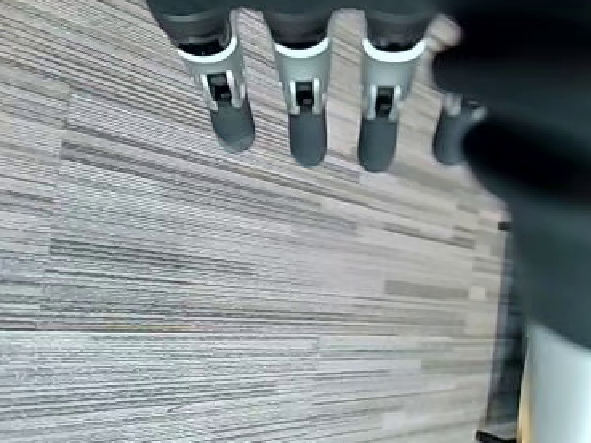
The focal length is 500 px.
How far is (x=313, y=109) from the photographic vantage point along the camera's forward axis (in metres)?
0.17

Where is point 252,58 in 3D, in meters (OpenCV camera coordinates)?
(-0.057, -0.230, 0.741)

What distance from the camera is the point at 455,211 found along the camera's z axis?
104.6 cm

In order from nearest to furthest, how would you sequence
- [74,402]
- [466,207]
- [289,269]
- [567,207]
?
[567,207]
[74,402]
[289,269]
[466,207]

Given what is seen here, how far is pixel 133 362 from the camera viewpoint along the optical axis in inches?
26.24

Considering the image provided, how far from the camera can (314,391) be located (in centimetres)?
83.8

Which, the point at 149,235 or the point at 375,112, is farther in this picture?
the point at 149,235

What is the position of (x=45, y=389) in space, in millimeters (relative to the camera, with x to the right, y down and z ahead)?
(-272, 188, 609)

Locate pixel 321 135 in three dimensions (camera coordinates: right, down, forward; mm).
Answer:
(10, -33, 193)

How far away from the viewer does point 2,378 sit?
585 millimetres

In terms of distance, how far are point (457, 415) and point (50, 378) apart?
2.742 ft

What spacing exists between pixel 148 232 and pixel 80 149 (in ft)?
0.40

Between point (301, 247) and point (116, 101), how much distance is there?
332 millimetres

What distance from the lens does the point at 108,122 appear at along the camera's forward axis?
0.63m

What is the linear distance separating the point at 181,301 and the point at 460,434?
765mm

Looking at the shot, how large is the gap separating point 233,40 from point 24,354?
1.878ft

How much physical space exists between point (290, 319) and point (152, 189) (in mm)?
292

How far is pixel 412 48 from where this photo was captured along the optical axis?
0.12m

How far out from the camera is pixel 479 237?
1.11 m

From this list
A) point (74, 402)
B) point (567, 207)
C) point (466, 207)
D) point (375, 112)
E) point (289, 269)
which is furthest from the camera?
point (466, 207)

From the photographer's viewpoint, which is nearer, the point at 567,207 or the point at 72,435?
the point at 567,207

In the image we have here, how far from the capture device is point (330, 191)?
2.758 feet

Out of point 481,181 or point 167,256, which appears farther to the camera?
point 167,256
